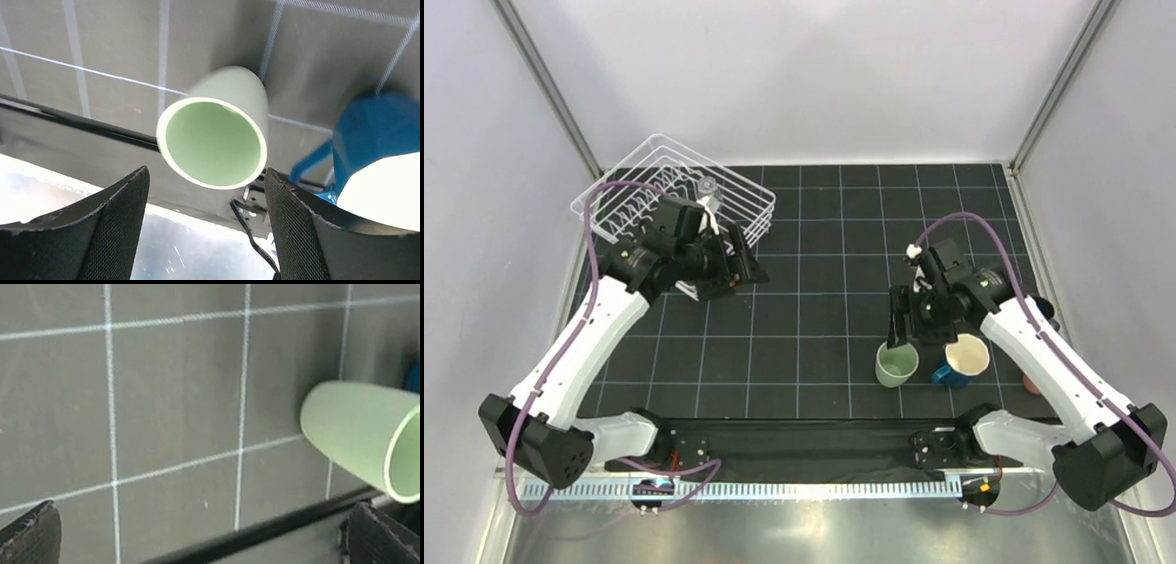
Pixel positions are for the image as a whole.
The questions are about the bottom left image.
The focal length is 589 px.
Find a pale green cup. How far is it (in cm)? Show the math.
Pixel: (380, 437)
Endpoints: (364, 482), (388, 388)
Span in pixels = √((388 - 364)² + (482 - 388)²) = 97 px
Actual span ≈ 7.2 cm
Distance = focal length · actual span / span in pixels = 589 · 7.2 / 97 = 43.7 cm
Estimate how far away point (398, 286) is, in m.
0.510
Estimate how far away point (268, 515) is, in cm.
50.7
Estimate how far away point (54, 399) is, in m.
0.362
